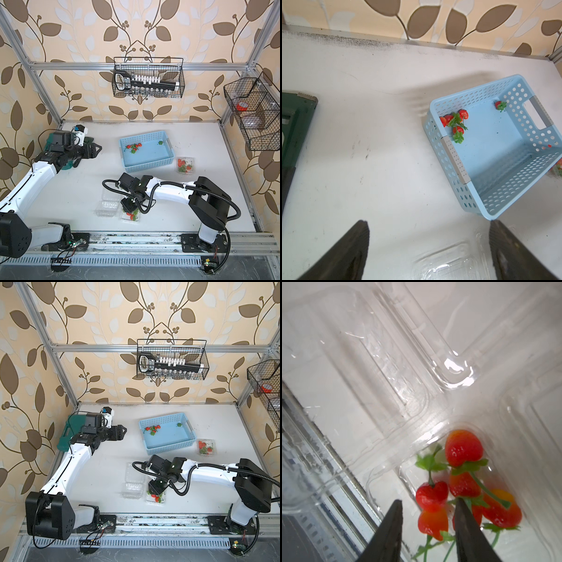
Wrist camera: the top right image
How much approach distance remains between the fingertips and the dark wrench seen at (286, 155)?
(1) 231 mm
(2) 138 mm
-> 2
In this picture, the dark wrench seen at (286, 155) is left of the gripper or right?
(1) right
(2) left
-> 2
